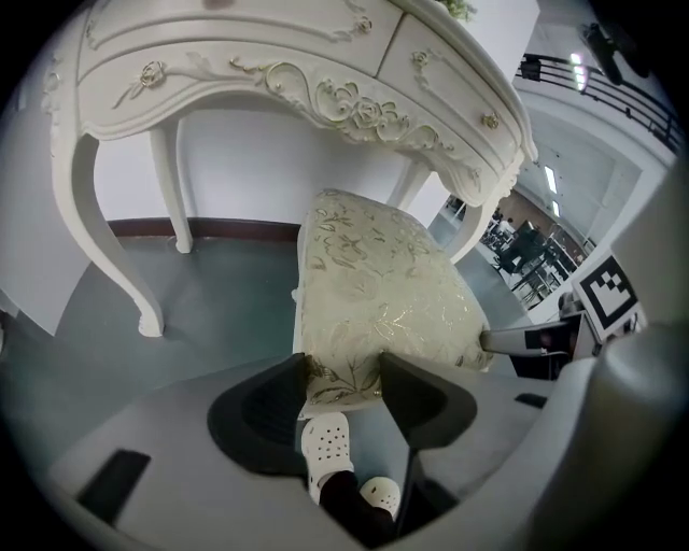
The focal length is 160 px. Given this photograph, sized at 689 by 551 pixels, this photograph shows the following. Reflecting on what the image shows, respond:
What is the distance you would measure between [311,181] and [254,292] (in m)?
0.489

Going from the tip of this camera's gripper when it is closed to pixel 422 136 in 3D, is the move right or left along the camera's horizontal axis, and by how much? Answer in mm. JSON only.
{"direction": "right", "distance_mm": 113}

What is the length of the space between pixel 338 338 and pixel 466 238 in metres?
0.524

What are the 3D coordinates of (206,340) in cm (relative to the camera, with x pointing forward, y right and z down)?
(40.4, -42.5, 20.5)

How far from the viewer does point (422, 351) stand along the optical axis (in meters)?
0.110

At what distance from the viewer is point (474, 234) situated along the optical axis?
0.401 metres

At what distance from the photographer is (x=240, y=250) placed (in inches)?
25.97

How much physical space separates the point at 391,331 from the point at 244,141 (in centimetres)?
68.2

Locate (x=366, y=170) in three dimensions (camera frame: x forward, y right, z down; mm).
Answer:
(614, 104, -443)

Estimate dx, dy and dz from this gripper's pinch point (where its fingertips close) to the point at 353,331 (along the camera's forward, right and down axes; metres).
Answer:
(-0.006, 0.000, -0.016)

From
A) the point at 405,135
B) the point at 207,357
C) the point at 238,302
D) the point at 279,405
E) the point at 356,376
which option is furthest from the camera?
the point at 238,302

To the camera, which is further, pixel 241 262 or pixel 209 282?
pixel 241 262

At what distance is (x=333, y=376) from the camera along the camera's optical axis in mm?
92

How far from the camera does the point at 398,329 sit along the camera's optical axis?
0.112 meters

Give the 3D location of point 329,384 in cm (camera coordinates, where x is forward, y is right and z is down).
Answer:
(9.0, -0.7, 6.8)

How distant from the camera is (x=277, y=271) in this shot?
65.5 centimetres

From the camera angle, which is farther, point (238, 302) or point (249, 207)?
point (249, 207)

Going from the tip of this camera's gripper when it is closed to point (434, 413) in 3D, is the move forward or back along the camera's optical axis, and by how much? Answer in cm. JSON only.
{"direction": "back", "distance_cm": 6.1}

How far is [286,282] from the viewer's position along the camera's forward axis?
639 mm

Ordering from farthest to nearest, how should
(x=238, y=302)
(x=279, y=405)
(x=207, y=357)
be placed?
(x=238, y=302)
(x=207, y=357)
(x=279, y=405)

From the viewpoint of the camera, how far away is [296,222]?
2.394ft

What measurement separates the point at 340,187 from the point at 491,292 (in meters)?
1.786

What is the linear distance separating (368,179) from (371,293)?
0.689 metres

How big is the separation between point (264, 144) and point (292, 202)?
0.257 meters

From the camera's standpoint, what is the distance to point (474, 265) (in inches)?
63.65

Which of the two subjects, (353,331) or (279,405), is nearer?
(279,405)

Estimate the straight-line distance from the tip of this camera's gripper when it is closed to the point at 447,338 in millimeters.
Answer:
85
